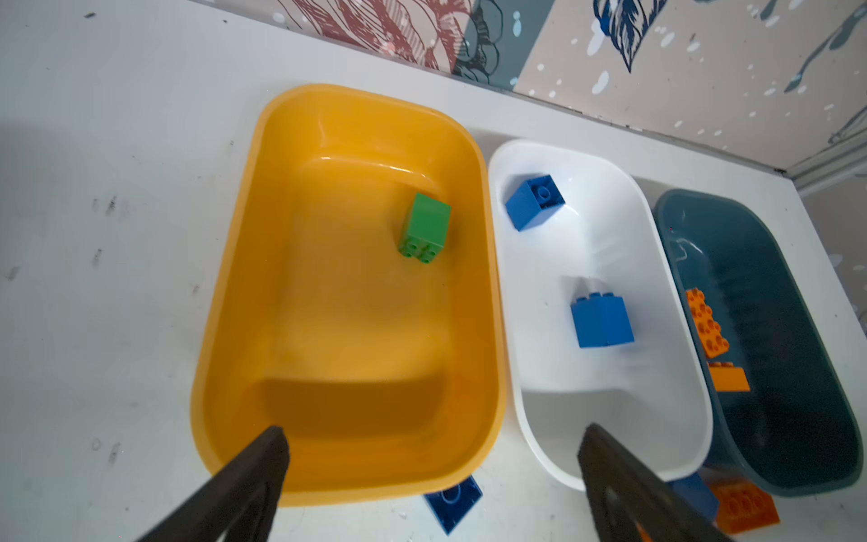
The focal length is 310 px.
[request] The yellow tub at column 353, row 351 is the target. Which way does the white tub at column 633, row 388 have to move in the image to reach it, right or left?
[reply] Left
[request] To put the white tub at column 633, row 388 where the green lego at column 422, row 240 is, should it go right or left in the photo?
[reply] Left
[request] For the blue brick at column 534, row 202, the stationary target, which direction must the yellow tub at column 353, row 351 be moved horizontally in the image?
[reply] Right
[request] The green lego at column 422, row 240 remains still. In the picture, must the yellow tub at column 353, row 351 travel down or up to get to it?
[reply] Up
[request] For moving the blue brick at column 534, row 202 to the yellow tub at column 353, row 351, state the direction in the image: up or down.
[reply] Down
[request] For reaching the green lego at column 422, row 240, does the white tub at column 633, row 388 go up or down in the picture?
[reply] Up
